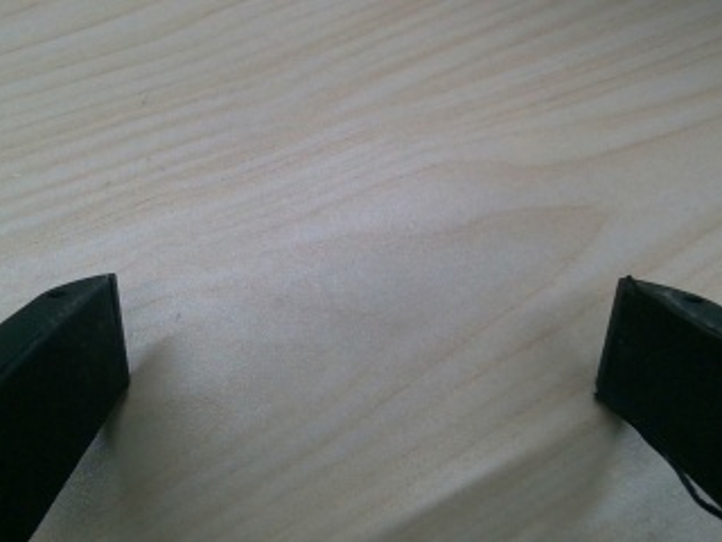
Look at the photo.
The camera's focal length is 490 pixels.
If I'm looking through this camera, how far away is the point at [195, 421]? Roughly 9.2cm
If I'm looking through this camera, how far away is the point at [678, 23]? Roughly 15.0cm
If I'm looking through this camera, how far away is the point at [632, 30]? Roughly 14.8cm
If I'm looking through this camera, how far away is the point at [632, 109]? Roughly 13.4cm
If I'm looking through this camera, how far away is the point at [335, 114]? Roughly 12.8cm
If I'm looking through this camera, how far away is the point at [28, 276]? Roughly 10.2cm
